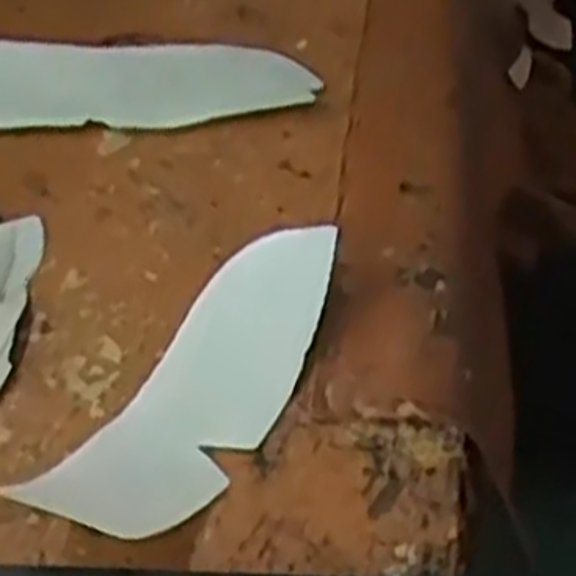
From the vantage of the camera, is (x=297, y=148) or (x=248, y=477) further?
(x=297, y=148)

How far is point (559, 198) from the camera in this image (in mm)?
1240

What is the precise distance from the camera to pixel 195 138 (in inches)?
21.91

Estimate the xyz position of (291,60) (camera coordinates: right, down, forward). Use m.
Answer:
(0.002, -0.117, 0.601)

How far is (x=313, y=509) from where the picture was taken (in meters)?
0.421

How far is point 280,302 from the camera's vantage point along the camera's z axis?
0.465 m

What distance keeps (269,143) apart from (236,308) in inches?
5.11

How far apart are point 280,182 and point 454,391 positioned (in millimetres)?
145

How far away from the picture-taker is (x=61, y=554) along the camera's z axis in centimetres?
41.6

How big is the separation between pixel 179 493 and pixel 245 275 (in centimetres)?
9.3

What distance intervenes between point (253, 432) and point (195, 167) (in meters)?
0.157

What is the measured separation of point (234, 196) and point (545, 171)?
76.6 centimetres

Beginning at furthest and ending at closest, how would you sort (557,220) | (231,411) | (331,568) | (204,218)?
(557,220)
(204,218)
(231,411)
(331,568)

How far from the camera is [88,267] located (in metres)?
0.513

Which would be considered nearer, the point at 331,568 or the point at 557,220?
the point at 331,568

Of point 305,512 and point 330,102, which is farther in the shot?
point 330,102

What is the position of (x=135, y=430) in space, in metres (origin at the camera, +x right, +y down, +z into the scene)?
(-0.057, 0.053, 0.430)

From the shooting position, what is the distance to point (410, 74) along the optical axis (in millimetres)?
566

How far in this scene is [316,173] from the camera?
1.794 ft

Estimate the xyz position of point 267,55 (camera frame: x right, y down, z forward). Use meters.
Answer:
(-0.010, -0.117, 0.594)

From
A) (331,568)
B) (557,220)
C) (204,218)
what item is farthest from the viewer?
(557,220)

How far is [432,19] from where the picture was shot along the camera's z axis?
2.002ft

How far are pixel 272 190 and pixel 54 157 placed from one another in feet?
0.354
